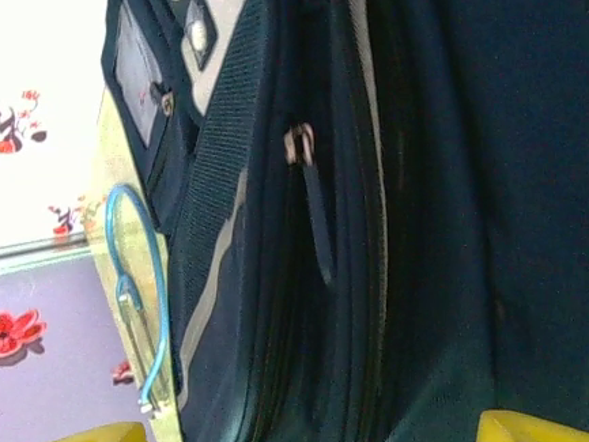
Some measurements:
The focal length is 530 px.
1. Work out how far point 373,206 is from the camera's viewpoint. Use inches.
The z-distance from the camera to point 373,206 is 5.1 inches.
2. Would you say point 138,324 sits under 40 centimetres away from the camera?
no
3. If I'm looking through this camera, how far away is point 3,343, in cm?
The z-distance from the camera to point 3,343 is 78.3 centimetres.
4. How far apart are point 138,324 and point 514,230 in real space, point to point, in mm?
The Euclidean distance from point 138,324 to point 514,230 measures 601 millimetres.
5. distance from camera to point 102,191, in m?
From where the picture was taken, point 102,191 is about 0.699 metres away.
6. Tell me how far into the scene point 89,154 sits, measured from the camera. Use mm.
Seen from the camera, point 89,154 lies at a depth of 719 millimetres.
